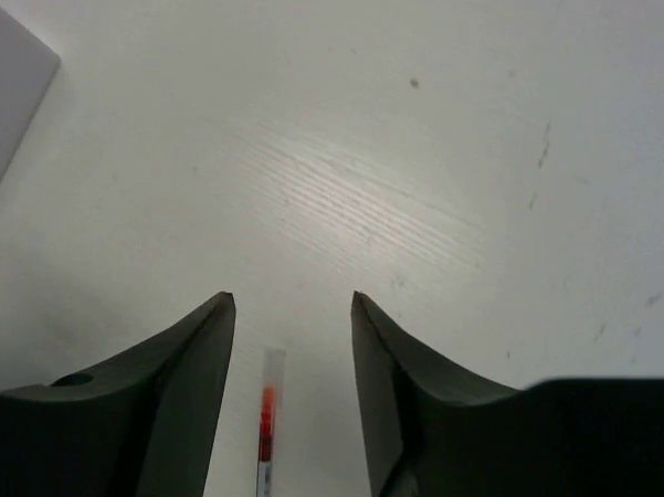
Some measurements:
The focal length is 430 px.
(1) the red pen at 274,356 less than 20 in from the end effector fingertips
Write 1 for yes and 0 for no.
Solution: 1
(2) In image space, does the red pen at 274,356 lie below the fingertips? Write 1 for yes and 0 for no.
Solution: 1
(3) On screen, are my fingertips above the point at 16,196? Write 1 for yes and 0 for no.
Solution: 0
